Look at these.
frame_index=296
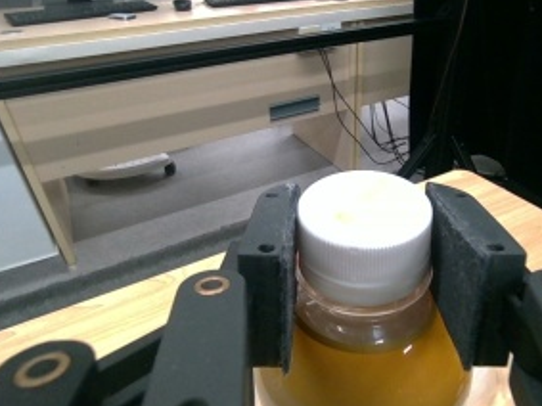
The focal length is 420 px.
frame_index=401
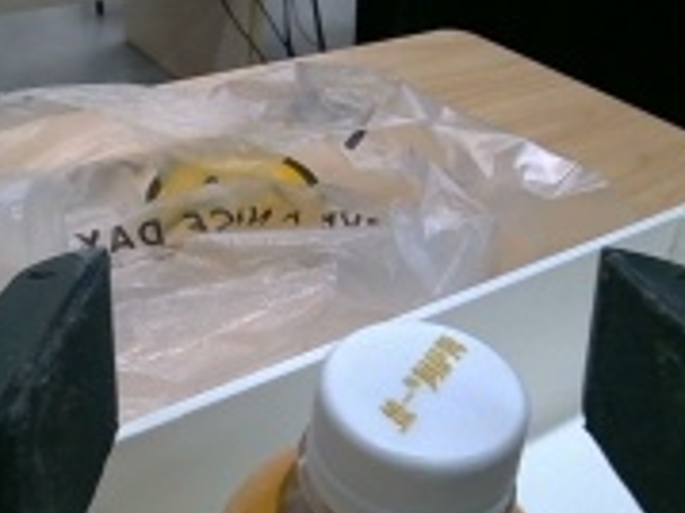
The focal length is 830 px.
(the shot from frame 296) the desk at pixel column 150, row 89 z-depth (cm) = 137
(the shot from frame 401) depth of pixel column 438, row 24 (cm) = 162
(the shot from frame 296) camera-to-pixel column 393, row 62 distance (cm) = 168
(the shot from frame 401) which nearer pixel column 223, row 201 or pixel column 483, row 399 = pixel column 483, row 399
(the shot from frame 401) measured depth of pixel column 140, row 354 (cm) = 23
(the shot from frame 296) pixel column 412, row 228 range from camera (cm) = 8
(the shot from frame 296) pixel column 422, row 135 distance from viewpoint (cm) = 154
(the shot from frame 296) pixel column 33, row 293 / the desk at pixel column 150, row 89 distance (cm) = 75
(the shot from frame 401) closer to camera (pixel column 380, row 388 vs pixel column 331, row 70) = pixel column 380, row 388
